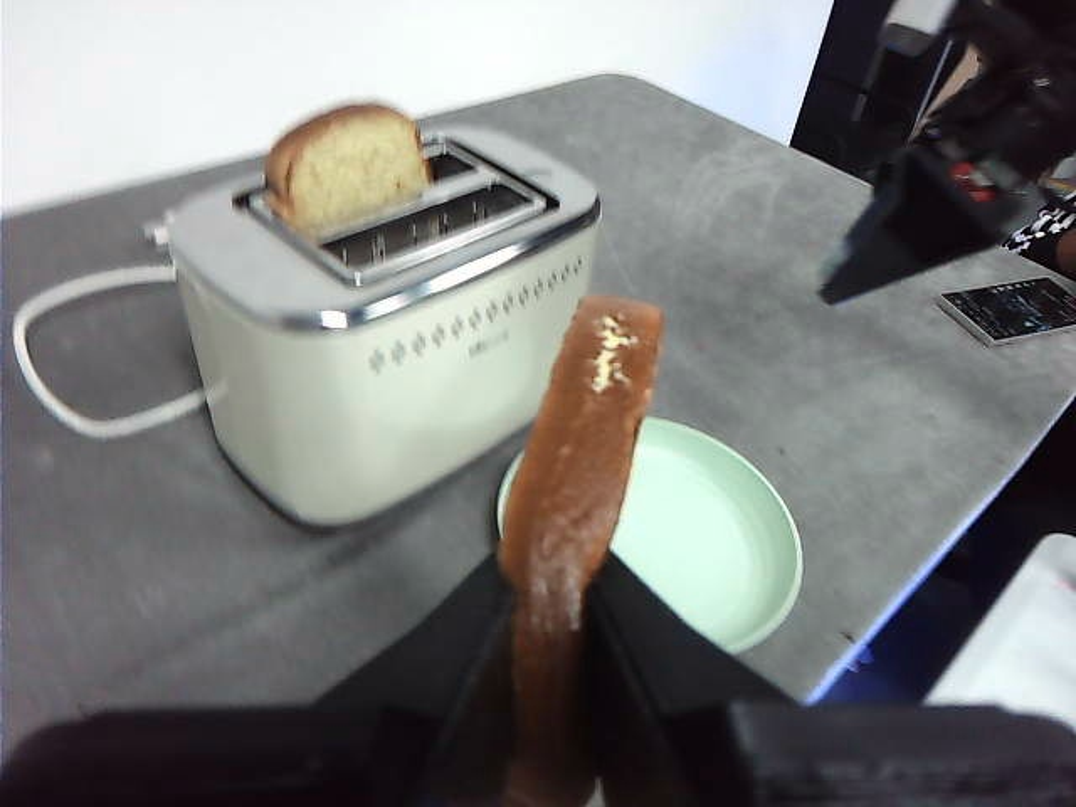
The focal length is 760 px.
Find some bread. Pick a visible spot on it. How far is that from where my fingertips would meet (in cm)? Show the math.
Where the fingertips would meet: pixel (550, 558), depth ~ 13.3 cm
Bread: pixel (580, 456), depth ~ 11.1 cm
Ahead = object depth - fingertip depth = 11.1 - 13.3 = -2.2 cm
Right of the fingertips ~ 0.4 cm
Down from the fingertips ~ -1.9 cm
Total distance = sqrt(ahead**2 + right**2 + down**2) = sqrt((-2.2)**2 + 0.4**2 + (-1.9)**2) = 2.9 cm
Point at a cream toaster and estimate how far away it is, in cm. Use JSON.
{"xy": [389, 337], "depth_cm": 39.6}
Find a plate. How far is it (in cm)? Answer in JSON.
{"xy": [706, 530], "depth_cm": 52.3}
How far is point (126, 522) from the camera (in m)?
0.48
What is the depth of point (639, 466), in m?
0.56
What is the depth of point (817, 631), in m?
0.48
